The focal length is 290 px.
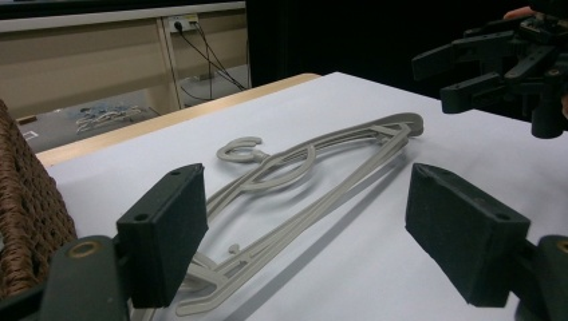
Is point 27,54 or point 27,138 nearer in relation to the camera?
point 27,54

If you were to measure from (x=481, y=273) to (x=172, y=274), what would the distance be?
77mm

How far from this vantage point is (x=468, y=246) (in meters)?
0.073

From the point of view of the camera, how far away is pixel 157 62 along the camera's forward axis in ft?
5.316

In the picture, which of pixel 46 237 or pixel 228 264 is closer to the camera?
pixel 46 237

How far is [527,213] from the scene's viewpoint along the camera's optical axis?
0.304 m

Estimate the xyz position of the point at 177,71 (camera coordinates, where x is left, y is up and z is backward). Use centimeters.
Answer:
(63.0, 52.8, -171.5)

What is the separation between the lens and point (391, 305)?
22.3cm

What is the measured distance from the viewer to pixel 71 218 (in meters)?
0.297

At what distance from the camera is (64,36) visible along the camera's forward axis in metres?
1.305

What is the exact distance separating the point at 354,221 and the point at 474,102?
0.497ft

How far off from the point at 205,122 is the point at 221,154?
0.409 feet

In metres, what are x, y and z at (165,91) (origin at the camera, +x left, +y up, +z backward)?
(0.738, 0.430, -1.803)

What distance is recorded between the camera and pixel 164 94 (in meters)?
1.857

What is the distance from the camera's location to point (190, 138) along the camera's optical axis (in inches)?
17.47

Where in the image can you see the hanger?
(315, 177)

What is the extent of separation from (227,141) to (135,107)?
2042 mm
